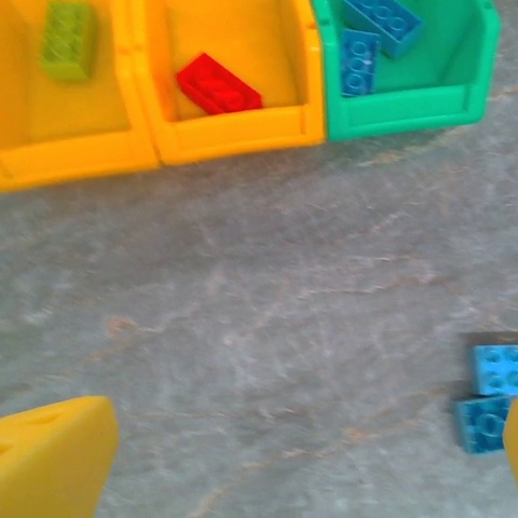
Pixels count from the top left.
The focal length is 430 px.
Prompt: To tow the red lego at (217,84) farther from the lime lego at (69,40), which way should the robot drag it, left or right?
Response: right

Prompt: Would a person facing the camera see the lime lego at (69,40) to the left of the red lego at (217,84)?
Response: no

